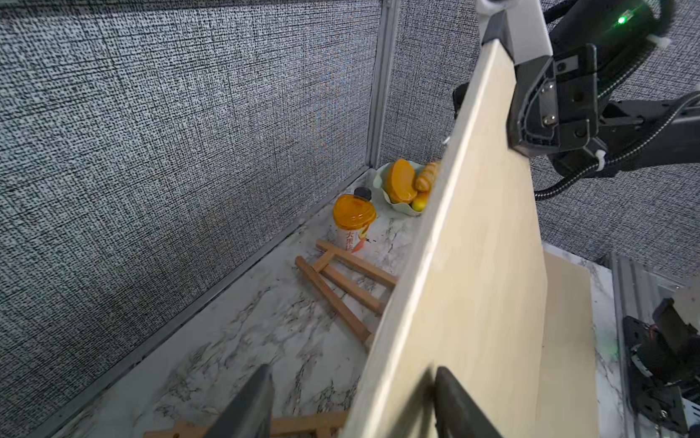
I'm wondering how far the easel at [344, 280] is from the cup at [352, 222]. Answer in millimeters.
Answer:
116 mm
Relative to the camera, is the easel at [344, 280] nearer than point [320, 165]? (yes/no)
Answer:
Yes
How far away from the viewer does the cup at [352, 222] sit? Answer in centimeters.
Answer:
58.7 cm
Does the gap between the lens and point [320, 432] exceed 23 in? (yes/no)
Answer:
No
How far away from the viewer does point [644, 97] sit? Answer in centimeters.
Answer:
56.9 cm
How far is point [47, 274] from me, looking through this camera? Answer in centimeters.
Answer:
35.9 cm
